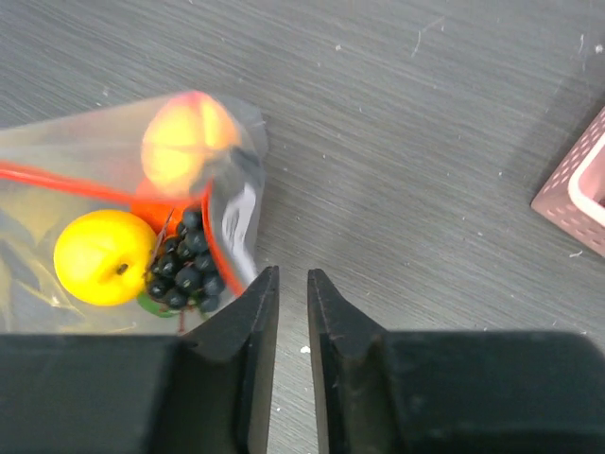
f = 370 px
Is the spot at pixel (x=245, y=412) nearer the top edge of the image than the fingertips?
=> no
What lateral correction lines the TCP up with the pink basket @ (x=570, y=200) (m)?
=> right 0.217 m
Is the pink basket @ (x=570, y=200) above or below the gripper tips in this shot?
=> above
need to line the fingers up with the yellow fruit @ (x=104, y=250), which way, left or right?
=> left
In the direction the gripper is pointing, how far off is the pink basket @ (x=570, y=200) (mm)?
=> 121 mm
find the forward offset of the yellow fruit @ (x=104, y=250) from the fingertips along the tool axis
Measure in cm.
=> 9.1 cm
